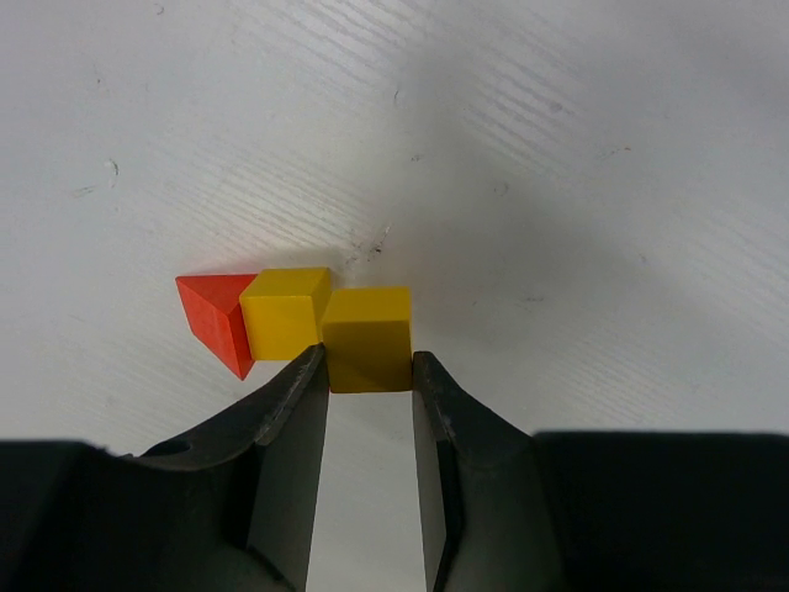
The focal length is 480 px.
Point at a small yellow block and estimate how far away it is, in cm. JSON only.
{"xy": [365, 327], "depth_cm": 14.1}
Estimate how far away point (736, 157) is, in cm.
14.9
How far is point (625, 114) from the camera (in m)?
0.15
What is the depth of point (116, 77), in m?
0.15
